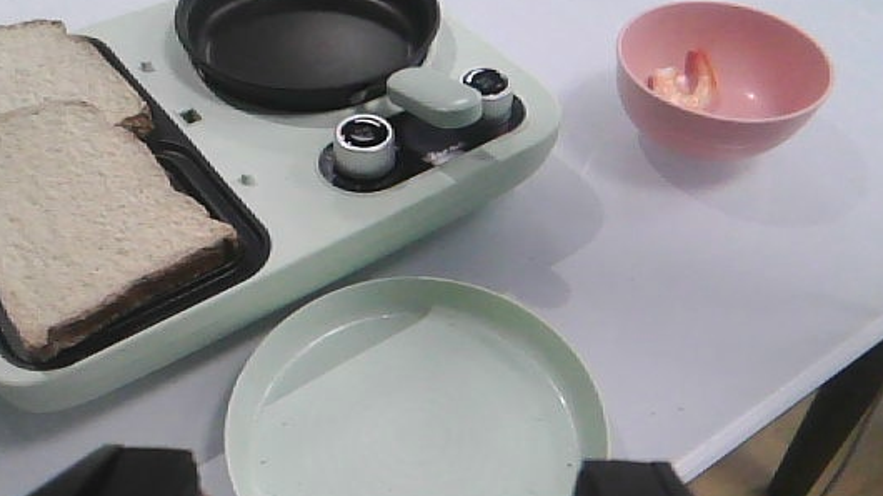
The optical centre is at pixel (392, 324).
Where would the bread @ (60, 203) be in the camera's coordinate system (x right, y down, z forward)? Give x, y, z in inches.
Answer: [-6.4, -2.3, 15.7]
